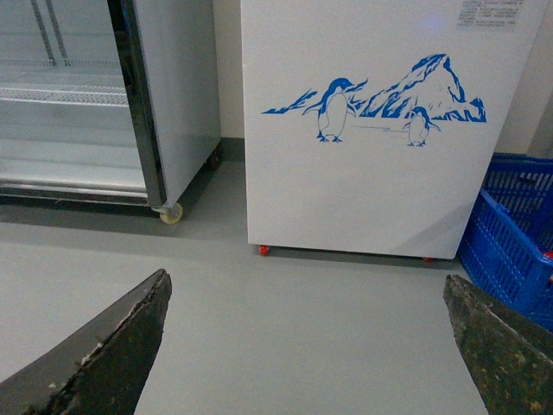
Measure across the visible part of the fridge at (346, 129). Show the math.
Physical size ≈ 49.1 cm
Edge pixels: (245, 129), (500, 129)
Apparent size = 500 - 245 = 255 px
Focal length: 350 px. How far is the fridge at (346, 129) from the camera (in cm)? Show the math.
Depth = focal length * physical size / apparent size = 350 * 49.1 / 255 = 67.4 cm
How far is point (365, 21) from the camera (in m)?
0.590
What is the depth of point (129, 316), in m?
0.077
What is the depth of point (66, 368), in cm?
6.3
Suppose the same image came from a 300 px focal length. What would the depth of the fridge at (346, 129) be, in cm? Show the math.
Depth = focal length * physical size / apparent size = 300 * 49.1 / 255 = 57.8 cm
